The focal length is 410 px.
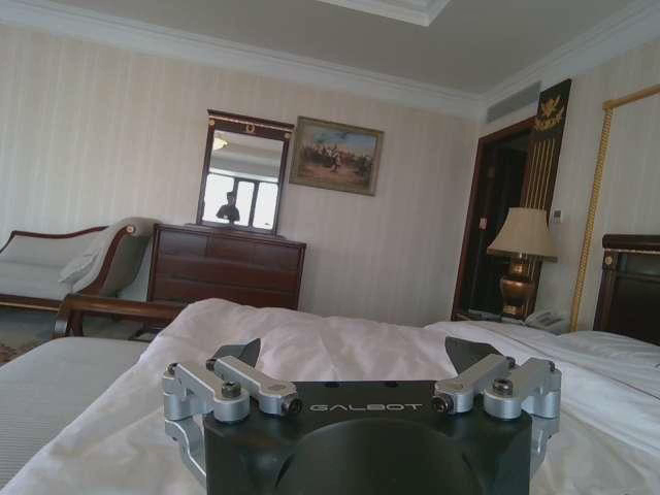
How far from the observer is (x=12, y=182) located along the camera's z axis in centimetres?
330.6

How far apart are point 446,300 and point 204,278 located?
2.303 metres

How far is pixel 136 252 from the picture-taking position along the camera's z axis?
123.44 inches

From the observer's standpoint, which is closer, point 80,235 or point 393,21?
point 393,21

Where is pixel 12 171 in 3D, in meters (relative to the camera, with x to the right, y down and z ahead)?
(-2.615, -0.666, 3.302)

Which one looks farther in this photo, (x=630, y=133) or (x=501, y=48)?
(x=501, y=48)

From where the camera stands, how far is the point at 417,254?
12.959 ft

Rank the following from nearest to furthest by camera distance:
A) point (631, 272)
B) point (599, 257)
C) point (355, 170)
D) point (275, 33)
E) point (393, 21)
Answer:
point (631, 272) → point (599, 257) → point (393, 21) → point (275, 33) → point (355, 170)

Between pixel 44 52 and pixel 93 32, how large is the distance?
0.413 meters

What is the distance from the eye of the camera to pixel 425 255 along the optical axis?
3.964 metres

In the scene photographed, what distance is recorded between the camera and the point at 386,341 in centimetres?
141.4

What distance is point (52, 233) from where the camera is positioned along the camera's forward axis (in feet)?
11.083

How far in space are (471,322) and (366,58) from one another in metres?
2.572

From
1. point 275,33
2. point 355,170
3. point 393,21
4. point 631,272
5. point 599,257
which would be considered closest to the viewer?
point 631,272

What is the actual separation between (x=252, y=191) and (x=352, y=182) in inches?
36.20

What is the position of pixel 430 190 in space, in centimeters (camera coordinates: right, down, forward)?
(94.9, -60.7, 393.7)

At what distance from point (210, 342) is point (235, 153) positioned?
267.2 centimetres

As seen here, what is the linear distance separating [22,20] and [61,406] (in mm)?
3644

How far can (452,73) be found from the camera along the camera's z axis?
3536 mm

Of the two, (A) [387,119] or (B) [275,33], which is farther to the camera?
(A) [387,119]

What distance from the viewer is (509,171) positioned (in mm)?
3817

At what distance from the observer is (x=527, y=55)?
304.1cm

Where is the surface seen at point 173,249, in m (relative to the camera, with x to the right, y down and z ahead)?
(-1.208, -0.030, 3.095)
